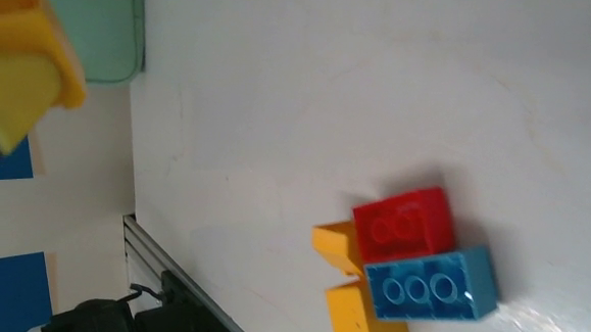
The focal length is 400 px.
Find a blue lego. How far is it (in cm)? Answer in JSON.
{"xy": [450, 285], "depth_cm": 18.7}
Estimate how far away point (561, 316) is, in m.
0.170
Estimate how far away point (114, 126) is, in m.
0.655
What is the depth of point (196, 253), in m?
0.479
